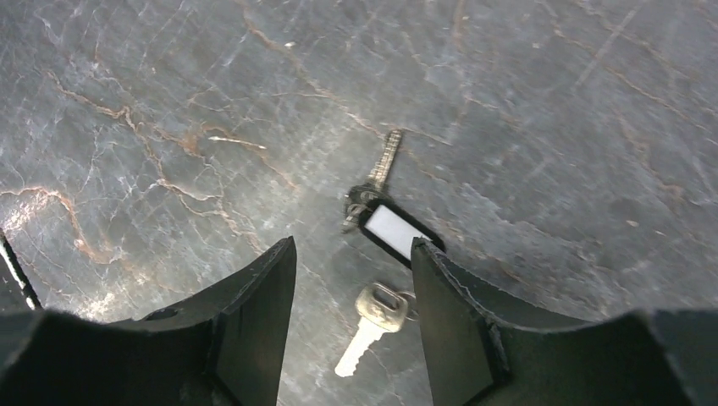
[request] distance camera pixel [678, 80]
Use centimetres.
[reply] about 16.4 centimeters
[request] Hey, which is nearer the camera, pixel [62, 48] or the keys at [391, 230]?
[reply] the keys at [391, 230]
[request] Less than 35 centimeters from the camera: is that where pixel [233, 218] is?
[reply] yes
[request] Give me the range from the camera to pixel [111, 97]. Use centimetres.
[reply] about 21.2 centimeters
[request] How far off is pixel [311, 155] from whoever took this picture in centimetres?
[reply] about 19.2 centimeters
